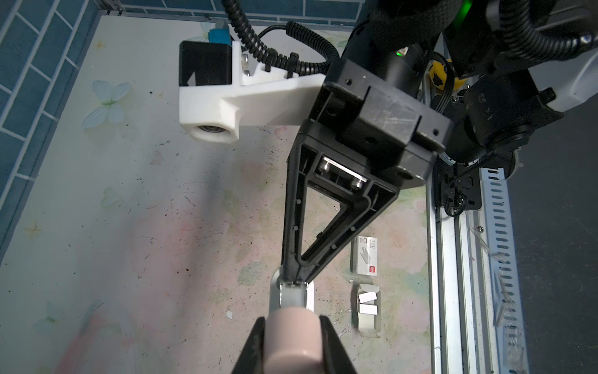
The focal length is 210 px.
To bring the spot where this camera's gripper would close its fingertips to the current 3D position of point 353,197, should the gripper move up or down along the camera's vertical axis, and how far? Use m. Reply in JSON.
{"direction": "up", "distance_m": 0.054}

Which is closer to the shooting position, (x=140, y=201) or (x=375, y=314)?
(x=375, y=314)

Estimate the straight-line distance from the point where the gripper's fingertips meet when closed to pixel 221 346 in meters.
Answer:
0.286

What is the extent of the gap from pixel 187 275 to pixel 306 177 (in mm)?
309

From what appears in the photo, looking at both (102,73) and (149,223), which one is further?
(102,73)

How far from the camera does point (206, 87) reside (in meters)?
0.116

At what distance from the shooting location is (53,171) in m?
0.390

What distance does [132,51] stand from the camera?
44.5 centimetres

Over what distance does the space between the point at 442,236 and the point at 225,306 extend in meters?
0.366

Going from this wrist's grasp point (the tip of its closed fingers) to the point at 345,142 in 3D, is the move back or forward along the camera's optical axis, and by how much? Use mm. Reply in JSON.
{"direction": "forward", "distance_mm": 19}

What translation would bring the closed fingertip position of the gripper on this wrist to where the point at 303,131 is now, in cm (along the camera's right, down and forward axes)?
(0.8, -8.9, 2.4)

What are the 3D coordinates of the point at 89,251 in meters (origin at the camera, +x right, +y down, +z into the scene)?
(-0.341, 0.073, 0.354)

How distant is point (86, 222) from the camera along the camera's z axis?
14.40 inches

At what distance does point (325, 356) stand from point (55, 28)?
28.04 inches

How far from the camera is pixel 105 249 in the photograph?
0.354 meters

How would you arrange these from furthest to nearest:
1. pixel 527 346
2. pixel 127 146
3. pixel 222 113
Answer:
pixel 127 146
pixel 527 346
pixel 222 113

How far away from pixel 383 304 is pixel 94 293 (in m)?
0.461

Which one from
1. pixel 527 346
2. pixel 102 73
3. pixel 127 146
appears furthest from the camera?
pixel 102 73

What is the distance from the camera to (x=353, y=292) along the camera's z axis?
32.8 cm

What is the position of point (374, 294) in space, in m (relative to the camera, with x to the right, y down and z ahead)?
(0.127, 0.128, 0.319)

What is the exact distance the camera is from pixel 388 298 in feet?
1.066

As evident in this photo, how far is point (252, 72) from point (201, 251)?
0.290 metres

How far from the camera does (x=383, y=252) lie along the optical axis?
0.340 m

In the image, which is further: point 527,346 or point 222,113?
point 527,346

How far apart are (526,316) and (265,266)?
15.70 inches

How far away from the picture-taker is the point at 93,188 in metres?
0.380

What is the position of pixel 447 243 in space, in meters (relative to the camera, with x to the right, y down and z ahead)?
(0.254, 0.061, 0.341)
